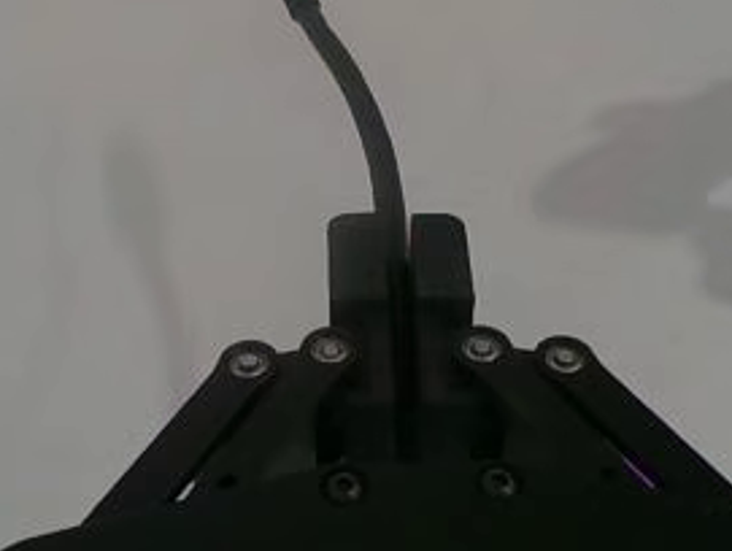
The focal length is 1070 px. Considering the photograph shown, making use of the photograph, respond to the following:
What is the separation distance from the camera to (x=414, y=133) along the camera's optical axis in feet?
0.90

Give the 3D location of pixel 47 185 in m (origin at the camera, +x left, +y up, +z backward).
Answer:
(0.087, 0.025, -0.288)

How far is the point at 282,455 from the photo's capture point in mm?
130

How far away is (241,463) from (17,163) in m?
0.19

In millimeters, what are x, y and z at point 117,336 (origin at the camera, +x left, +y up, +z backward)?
(61, -14, -263)

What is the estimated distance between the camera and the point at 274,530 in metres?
0.10

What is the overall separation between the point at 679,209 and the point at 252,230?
0.10 metres

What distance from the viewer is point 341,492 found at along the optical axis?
111mm

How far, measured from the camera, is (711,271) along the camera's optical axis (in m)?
0.24

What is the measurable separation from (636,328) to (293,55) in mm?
127

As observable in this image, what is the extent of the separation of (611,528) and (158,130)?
21.4 cm

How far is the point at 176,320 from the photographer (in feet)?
0.86

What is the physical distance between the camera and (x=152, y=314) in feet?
0.86

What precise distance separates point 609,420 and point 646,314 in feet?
0.35

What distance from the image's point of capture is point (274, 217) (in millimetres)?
270

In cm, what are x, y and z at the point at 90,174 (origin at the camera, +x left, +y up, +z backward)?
(7.5, 2.8, -28.8)

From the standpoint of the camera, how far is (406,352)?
154mm

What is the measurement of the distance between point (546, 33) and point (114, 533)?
0.21 m
